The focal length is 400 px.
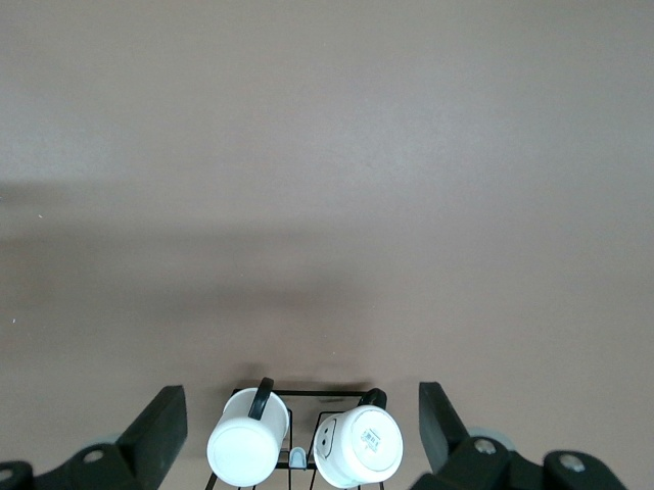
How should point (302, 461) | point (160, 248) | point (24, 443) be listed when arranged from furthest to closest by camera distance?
point (24, 443)
point (160, 248)
point (302, 461)

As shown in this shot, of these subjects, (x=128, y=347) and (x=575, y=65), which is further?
(x=128, y=347)

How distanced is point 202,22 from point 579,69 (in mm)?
519

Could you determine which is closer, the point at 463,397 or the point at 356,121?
the point at 356,121

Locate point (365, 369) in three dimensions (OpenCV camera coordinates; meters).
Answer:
(0.056, 0.191, 0.617)

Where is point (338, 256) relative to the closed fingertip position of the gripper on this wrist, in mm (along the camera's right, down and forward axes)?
(24, -45, 423)

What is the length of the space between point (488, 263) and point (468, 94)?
244mm

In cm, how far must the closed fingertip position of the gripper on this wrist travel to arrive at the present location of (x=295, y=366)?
47.4

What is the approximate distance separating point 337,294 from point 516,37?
0.43 meters

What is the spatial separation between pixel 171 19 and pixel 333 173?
11.91 inches

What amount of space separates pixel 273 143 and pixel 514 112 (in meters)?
0.34

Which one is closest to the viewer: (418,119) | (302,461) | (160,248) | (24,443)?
(302,461)

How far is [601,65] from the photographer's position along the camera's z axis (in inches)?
21.09

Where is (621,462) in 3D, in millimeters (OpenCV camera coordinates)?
(476, 353, 639)

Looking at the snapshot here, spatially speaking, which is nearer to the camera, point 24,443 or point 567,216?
point 567,216

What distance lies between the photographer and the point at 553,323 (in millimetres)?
600

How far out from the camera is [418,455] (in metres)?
0.64

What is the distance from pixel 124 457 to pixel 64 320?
0.61 m

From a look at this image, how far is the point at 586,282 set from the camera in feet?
1.93

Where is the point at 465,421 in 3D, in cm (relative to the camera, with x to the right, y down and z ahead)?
(21.8, 28.0, 63.0)

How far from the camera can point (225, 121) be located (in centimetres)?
55.6

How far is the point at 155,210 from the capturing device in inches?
22.77

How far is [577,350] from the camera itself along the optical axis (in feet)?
1.99

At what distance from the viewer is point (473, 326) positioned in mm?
603

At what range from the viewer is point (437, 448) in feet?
0.41

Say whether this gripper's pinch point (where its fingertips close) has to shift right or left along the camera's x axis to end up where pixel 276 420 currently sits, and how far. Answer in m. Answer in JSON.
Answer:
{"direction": "left", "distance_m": 0.061}

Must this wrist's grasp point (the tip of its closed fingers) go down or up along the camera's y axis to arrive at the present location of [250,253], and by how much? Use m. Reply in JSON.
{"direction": "up", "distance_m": 0.049}
